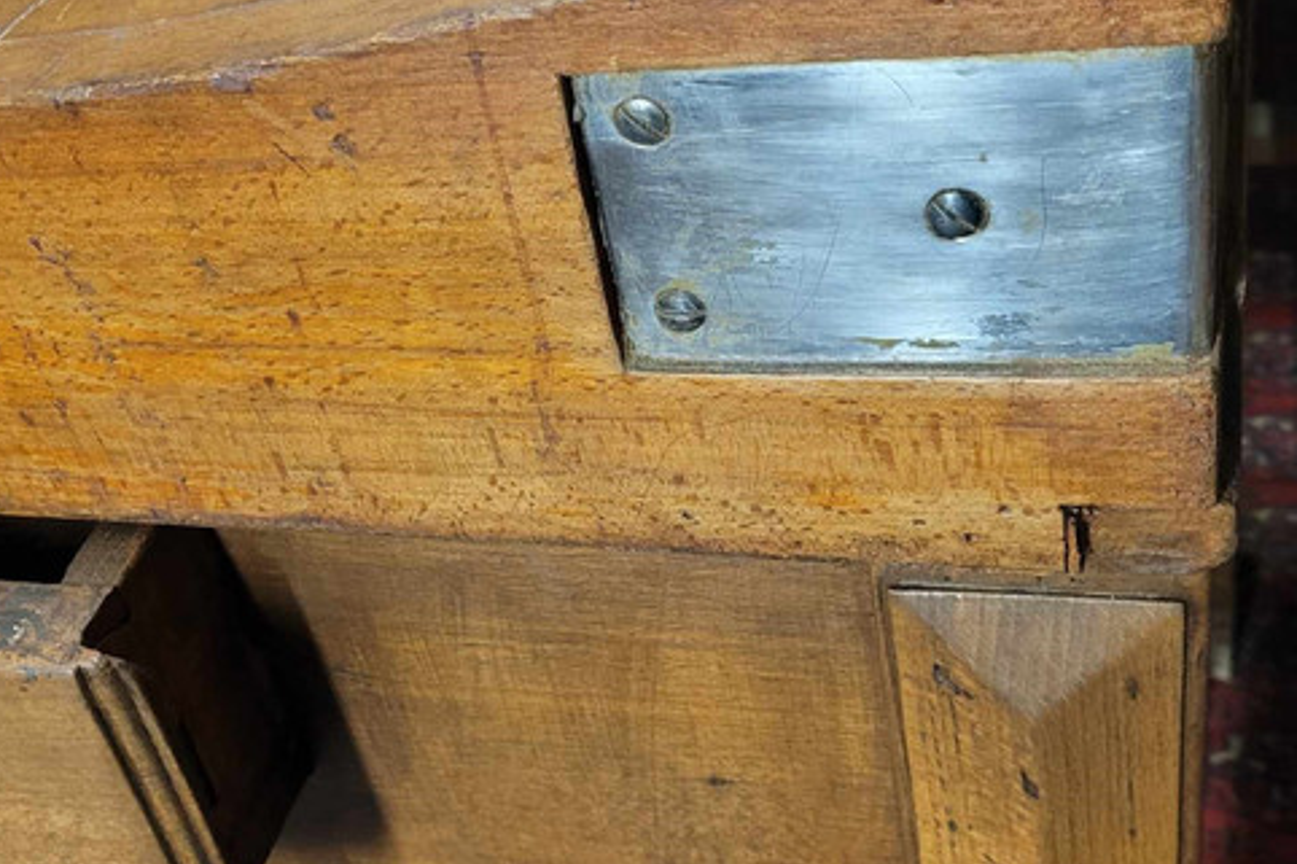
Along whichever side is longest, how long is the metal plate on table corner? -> ~160 millimeters
